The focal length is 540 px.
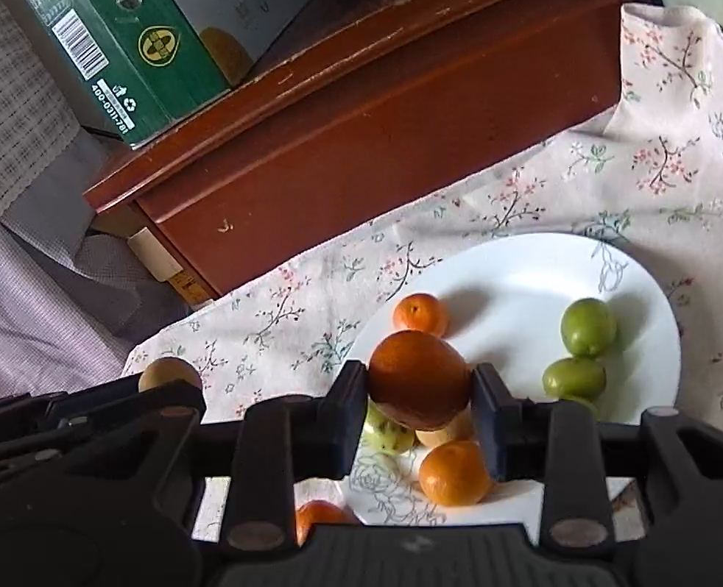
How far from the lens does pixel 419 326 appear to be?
0.326 m

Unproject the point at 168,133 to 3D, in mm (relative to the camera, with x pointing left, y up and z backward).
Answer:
(149, 118, -387)

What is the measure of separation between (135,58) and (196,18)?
2.18 inches

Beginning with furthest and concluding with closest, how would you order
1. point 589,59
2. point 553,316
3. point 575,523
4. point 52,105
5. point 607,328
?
point 52,105
point 589,59
point 553,316
point 607,328
point 575,523

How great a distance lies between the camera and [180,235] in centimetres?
47.4

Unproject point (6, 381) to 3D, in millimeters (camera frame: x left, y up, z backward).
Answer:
(496, -132, -643)

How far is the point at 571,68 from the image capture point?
0.352 meters

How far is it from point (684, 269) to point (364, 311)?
22.5cm

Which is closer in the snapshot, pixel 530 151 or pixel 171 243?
pixel 530 151

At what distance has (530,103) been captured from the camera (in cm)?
37.5

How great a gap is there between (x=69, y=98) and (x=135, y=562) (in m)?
0.881

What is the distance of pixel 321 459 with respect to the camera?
98mm

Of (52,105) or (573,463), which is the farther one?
(52,105)

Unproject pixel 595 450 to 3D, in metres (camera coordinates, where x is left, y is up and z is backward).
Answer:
(-0.035, -0.025, -0.077)

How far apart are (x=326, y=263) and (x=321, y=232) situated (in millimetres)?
29

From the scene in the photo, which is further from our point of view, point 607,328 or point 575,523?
point 607,328

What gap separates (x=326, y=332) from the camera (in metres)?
0.413

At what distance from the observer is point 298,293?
0.456 metres

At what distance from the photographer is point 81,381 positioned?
67.4 cm

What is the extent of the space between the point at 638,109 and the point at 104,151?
0.720 m

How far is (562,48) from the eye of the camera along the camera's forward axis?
34.2cm

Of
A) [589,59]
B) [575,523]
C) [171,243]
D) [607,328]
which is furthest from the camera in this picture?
[171,243]

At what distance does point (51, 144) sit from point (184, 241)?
0.336 metres
